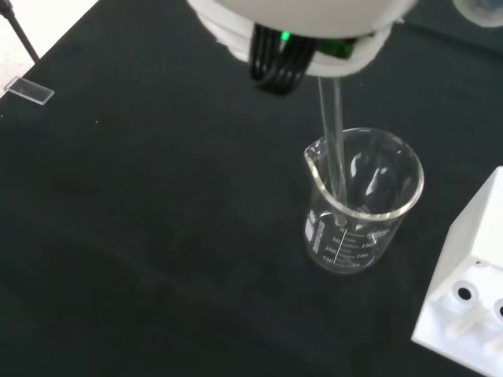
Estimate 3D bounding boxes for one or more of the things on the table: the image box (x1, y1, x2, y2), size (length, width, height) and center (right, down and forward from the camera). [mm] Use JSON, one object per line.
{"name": "clear glass beaker", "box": [304, 128, 424, 274], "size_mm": [67, 67, 99], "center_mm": [72, 15, 342]}

